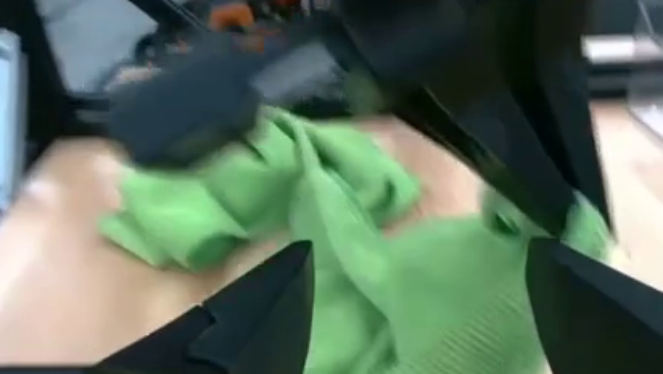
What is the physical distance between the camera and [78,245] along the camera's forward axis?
387 millimetres

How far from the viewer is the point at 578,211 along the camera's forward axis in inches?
5.21

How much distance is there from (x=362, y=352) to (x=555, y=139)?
6.82 inches

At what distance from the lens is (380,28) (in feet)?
0.39

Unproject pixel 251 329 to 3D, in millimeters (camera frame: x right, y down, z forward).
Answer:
(-10, 18, 69)

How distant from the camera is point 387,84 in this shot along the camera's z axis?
0.12m

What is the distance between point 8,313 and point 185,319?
325mm

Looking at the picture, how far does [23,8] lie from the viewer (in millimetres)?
451

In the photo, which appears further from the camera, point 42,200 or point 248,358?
point 42,200

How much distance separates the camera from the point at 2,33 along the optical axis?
1.484 feet

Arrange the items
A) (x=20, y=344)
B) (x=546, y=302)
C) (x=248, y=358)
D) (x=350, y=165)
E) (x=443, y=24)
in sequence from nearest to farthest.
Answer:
(x=248, y=358), (x=546, y=302), (x=443, y=24), (x=20, y=344), (x=350, y=165)

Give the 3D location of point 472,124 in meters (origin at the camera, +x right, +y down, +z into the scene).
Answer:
(0.035, -0.015, 0.127)

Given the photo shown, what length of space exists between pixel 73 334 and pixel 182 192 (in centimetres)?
11.0

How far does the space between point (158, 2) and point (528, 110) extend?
419 millimetres

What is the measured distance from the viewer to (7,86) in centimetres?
44.9

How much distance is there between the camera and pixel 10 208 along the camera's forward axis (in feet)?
1.41

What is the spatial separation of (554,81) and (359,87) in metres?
0.05

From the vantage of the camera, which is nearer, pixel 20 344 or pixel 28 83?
pixel 20 344

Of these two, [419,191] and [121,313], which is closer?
[121,313]

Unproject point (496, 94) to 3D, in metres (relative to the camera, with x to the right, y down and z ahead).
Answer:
(0.042, -0.023, 0.127)

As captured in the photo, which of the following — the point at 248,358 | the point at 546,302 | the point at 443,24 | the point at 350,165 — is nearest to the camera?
the point at 248,358

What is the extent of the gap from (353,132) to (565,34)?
1.018 feet

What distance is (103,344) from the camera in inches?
12.27
